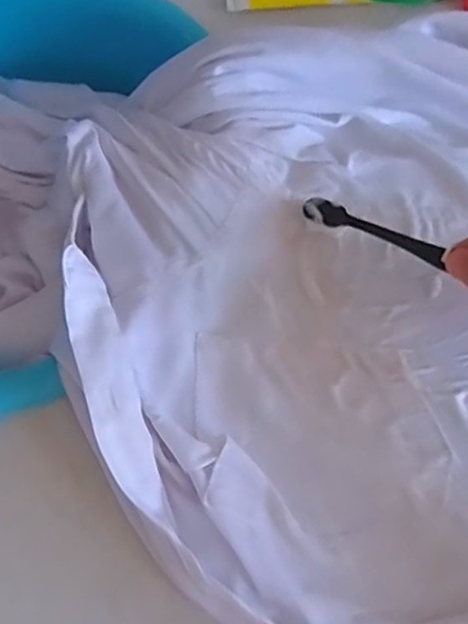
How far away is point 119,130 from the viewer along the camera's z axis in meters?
0.388

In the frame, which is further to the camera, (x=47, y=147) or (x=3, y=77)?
(x=3, y=77)

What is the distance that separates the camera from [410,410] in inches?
12.83

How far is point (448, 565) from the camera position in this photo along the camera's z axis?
0.972 feet

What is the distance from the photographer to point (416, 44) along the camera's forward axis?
0.384m

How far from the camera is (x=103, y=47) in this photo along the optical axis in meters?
0.495

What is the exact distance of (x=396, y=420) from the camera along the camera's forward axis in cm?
32.4

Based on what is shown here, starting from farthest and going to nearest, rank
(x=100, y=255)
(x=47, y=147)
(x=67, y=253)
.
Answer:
(x=47, y=147) → (x=100, y=255) → (x=67, y=253)

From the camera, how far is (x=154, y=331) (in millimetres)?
321

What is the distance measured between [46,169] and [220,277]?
15.8cm

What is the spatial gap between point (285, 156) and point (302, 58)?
2.37 inches

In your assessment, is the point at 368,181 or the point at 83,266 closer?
the point at 83,266

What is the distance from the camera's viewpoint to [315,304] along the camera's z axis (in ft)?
1.144

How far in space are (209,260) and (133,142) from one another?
3.82 inches

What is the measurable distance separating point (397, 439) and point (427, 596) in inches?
2.73

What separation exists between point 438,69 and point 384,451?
23.9cm

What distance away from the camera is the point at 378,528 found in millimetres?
302

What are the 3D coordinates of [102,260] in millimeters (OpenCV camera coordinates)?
(-73, -29, 340)

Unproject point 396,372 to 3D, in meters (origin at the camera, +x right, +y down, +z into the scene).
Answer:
(0.085, 0.031, 0.335)

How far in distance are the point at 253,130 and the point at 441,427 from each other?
0.647 feet

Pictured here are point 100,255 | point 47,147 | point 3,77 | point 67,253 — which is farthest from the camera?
point 3,77

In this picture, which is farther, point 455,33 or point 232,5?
point 232,5

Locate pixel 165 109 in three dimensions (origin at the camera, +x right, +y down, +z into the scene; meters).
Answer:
(-0.043, -0.129, 0.389)
